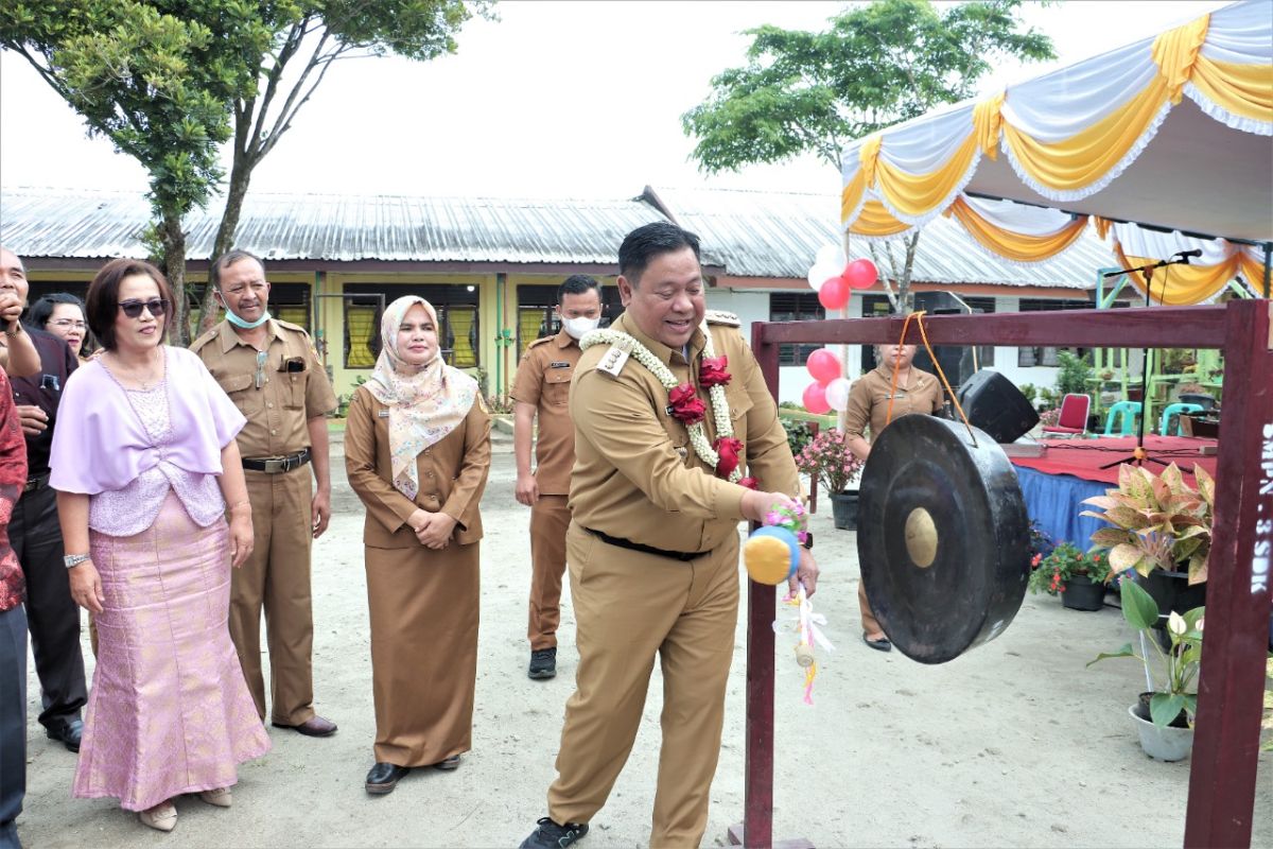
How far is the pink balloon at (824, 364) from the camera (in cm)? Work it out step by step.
Endpoints: (824, 347), (824, 385)
Real size ≈ 25.4 cm
Apparent size = 385 - 347 = 38 px
Focal length ≈ 920 px
Depth = focal length × real size / apparent size = 920 × 25.4 / 38 = 614.9 cm
